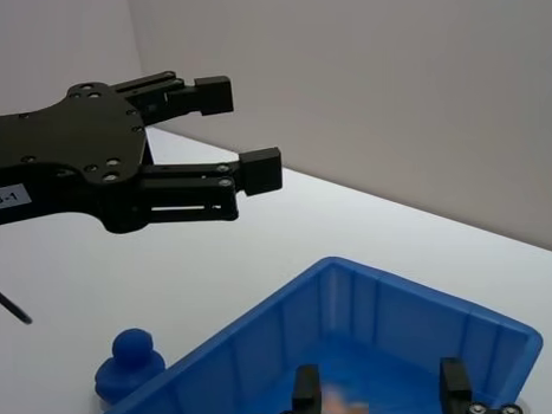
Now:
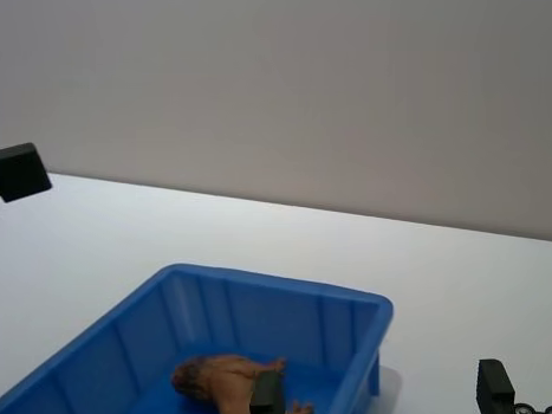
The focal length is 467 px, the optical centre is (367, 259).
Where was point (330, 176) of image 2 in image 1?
[474, 190]
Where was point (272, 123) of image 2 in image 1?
[427, 130]
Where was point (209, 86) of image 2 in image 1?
[374, 88]
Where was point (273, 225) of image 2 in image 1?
[411, 228]
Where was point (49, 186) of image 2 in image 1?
[281, 185]
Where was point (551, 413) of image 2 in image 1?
on the gripper
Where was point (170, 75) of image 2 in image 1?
[340, 72]
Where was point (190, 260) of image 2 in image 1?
[332, 250]
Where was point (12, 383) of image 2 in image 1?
[179, 333]
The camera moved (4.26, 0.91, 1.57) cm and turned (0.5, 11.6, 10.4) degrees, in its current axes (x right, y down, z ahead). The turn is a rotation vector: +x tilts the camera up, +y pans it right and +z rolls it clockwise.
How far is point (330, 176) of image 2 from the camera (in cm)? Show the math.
Same point in image 1: (474, 190)
Lens distortion: small
Corrected for the turn = (474, 190) rotated by (-0.5, -11.6, -10.4) degrees = (365, 186)
Disparity in x = 365 − 330 = 35 px
Pixels from centre = 365 − 367 = -2 px
Depth = (focal length × move right − pixels from centre × move ahead) ÷ disparity = (467 × 4.26 − (-2) × 1.57) ÷ 35 = (1989.42 − (-3.14)) ÷ 35 = 1992.56 ÷ 35 = 56.9 cm
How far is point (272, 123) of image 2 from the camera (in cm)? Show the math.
Same point in image 1: (427, 130)
Lens distortion: small
Corrected for the turn = (427, 130) rotated by (-0.5, -11.6, -10.4) degrees = (309, 134)
Disparity in x = 309 − 272 = 37 px
Pixels from centre = 309 − 367 = -58 px
Depth = (focal length × move right − pixels from centre × move ahead) ÷ disparity = (467 × 4.26 − (-58) × 1.57) ÷ 37 = (1989.42 − (-91.06)) ÷ 37 = 2080.48 ÷ 37 = 56.2 cm
